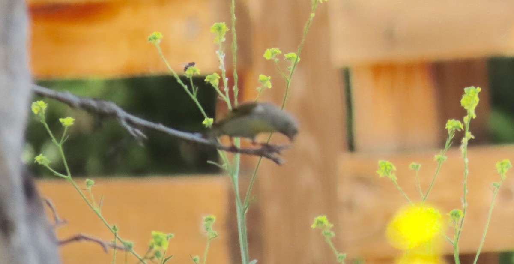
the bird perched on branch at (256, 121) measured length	0.1 meters.
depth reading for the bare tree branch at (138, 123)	1.3 meters.
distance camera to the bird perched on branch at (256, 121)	1.1 meters.
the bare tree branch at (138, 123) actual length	0.3 meters.
